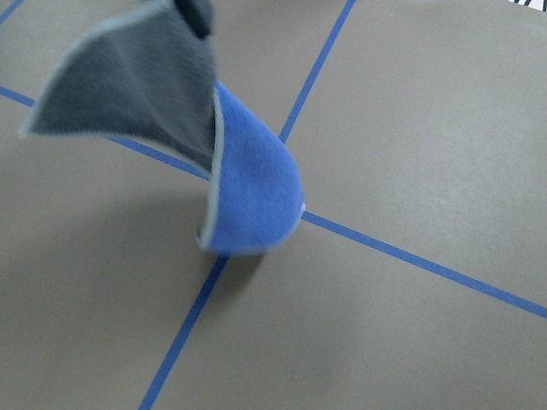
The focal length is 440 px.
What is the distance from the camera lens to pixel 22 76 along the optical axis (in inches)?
19.98

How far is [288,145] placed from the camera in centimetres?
48.4

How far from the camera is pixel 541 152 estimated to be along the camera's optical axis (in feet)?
1.615

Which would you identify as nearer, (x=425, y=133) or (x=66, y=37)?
(x=425, y=133)

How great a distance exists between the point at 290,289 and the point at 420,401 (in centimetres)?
14.7

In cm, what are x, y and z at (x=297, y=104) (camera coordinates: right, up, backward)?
(2.8, 11.7, -50.7)

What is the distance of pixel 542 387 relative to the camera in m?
0.390

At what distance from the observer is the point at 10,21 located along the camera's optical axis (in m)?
0.543

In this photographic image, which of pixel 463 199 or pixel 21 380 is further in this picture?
pixel 463 199

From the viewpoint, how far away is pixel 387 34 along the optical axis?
556 mm

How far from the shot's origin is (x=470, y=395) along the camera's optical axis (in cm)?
38.5

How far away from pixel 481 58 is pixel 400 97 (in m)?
0.125

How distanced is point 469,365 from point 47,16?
622mm

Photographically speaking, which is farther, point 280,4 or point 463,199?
point 280,4

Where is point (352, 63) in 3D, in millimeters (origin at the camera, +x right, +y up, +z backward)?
(96, 173, -534)

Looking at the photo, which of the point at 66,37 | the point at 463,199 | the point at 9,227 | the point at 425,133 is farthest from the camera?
the point at 66,37

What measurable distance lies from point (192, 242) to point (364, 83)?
0.278 m

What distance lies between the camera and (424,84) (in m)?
0.525

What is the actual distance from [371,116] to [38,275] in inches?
15.28

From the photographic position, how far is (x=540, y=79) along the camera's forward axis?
1.755 ft

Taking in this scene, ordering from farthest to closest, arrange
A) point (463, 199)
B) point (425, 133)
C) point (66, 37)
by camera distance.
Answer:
point (66, 37) → point (425, 133) → point (463, 199)

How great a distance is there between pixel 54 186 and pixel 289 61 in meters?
0.304

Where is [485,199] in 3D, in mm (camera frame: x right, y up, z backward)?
(223, 6, -465)
